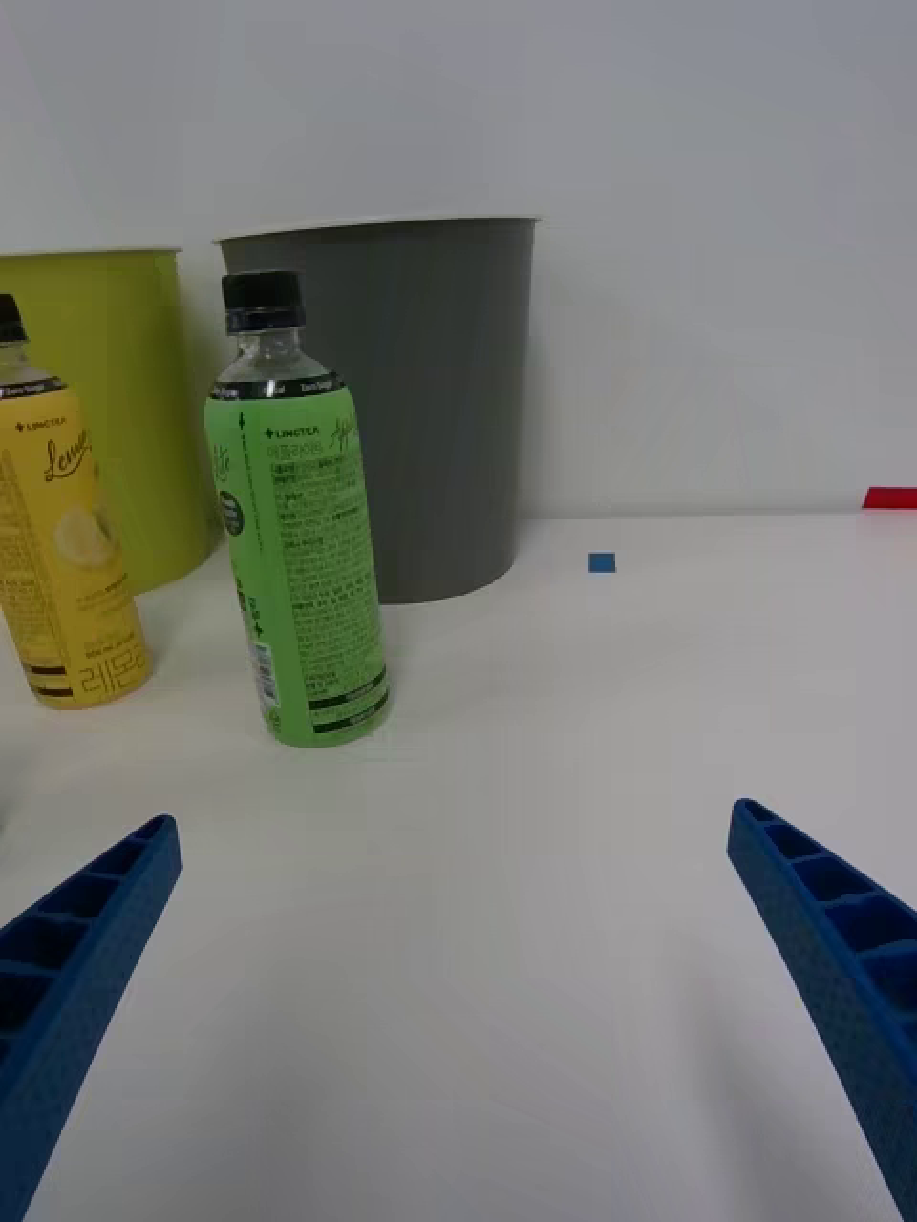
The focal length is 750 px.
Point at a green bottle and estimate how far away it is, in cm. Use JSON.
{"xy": [298, 518], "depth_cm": 30.8}
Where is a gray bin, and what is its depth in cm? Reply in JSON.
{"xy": [415, 392], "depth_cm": 43.7}
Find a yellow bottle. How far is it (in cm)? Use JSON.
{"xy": [62, 545], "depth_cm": 36.7}
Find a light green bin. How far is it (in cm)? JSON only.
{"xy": [119, 382], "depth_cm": 48.6}
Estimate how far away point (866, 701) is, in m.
0.36
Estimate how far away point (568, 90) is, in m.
0.52
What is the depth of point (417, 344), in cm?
42.4
